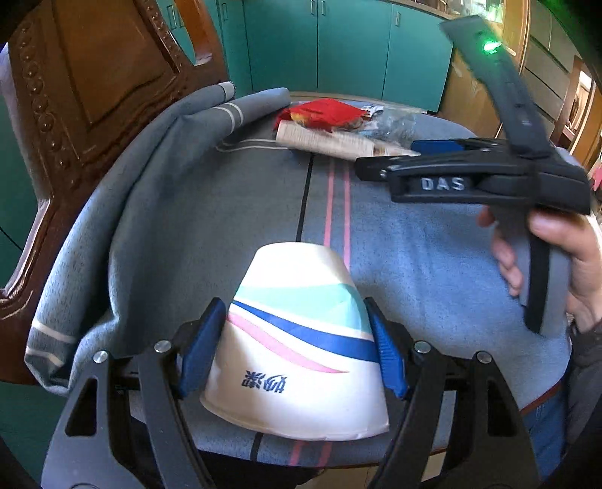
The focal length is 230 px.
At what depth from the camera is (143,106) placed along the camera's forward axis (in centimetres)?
13.3

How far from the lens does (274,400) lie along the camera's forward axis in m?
0.071

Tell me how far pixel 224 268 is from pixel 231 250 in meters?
0.015

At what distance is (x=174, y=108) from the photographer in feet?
0.481

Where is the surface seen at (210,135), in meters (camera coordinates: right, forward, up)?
(-0.073, 0.185, 0.096)

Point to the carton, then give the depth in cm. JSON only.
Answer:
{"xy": [331, 141], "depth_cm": 18.9}

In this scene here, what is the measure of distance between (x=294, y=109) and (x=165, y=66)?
0.461ft

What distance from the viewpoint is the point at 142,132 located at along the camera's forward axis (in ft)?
0.388

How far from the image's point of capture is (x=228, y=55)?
0.834 metres

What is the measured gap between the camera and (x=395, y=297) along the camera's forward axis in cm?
13.6

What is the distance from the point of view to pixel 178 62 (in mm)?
161

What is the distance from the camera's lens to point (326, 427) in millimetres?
62

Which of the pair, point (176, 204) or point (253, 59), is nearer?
point (176, 204)

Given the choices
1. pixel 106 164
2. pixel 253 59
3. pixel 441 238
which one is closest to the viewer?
pixel 106 164

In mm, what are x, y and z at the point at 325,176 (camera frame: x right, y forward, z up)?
(31, 203, 60)

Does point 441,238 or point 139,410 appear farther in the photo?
point 441,238

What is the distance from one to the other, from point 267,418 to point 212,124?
21.7 cm

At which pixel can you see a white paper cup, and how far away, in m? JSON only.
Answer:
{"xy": [297, 338], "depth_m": 0.085}

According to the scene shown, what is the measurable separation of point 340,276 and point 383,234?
0.086m
